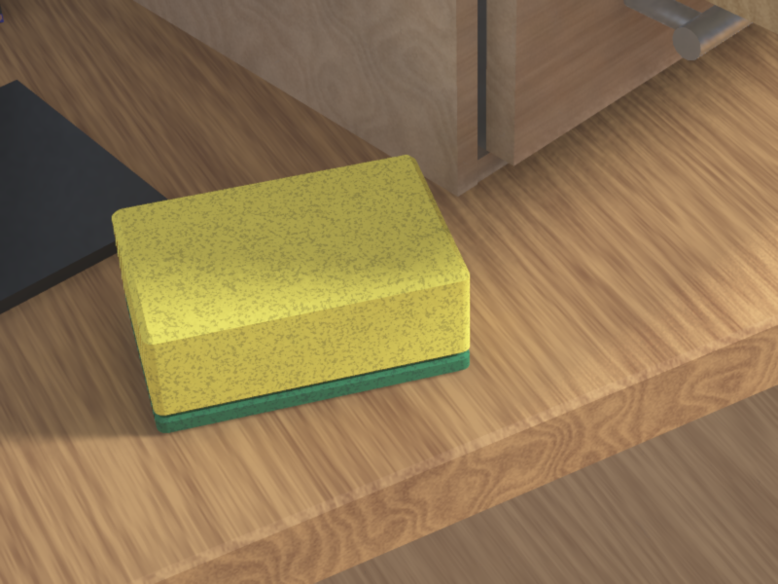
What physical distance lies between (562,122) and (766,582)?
99.0cm

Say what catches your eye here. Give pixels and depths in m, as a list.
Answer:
- sponge (292, 292): 0.478 m

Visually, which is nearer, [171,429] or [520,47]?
[171,429]

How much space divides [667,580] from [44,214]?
1.02 metres

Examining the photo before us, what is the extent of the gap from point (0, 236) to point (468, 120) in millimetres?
148

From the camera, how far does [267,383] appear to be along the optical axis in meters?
0.49

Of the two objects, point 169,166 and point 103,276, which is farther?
point 169,166

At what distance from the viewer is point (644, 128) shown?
1.932 feet

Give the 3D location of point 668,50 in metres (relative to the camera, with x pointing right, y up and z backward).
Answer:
(0.092, 0.080, -0.591)

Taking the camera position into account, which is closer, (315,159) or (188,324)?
(188,324)

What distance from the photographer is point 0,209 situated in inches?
22.04

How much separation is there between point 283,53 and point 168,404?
0.16 metres

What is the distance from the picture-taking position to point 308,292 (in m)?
0.48

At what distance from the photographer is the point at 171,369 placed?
0.47m

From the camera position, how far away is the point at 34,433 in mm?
493

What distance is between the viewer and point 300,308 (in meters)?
0.47

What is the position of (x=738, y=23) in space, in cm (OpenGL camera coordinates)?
(10.6, 8.2, -54.4)

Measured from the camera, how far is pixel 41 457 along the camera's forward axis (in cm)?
48.6
